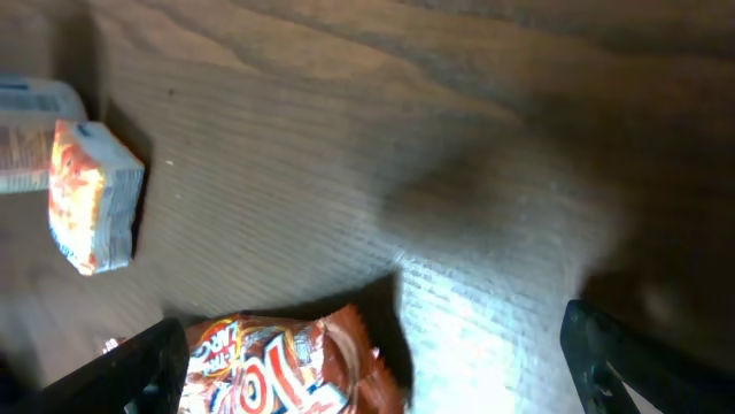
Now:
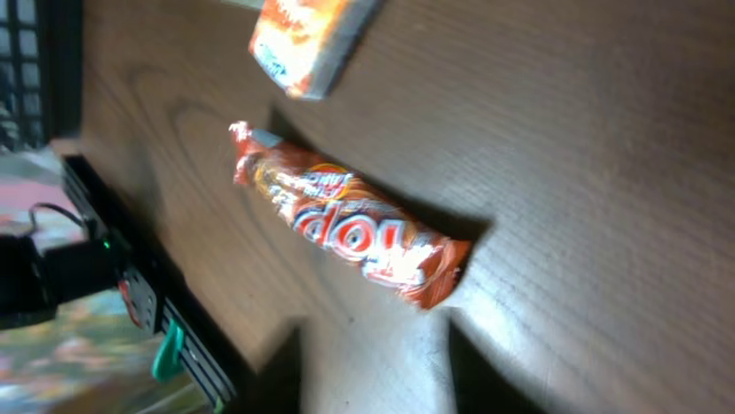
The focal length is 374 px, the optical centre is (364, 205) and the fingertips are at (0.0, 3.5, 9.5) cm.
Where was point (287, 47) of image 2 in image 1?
[66, 232]
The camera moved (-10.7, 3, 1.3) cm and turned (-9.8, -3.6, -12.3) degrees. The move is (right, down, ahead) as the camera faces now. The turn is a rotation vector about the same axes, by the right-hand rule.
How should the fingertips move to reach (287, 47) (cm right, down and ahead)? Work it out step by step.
Same point in image 1: (66, 232)
Lens distortion: small
Corrected for the turn = (66, 232) rotated by (9.8, 3.6, 12.3) degrees = (106, 109)
Parallax in x = 106 - 287 = -181 px
Pixels from centre = 106 - 364 = -258 px
Depth = (focal length · move right - pixels from centre · move ahead) / parallax = (374 · (-10.7) - (-258) · 1.3) / (-181) = (-4001.8 - (-335.4)) / (-181) = -3666.4 / (-181) = 20.3 cm
Right of the camera = (x - centre x) · depth / focal length = (287 - 364) · 20.3 / 374 = -4.2 cm
Down from the camera = (y - centre y) · depth / focal length = (47 - 205) · 20.3 / 374 = -8.6 cm
Offset = (right, down, depth) - fingertips = (-4.2, -8.6, 20.3) - (0.0, 3.5, 9.5) = (-4.2, -12.1, 10.8) cm
Between the fingers? no
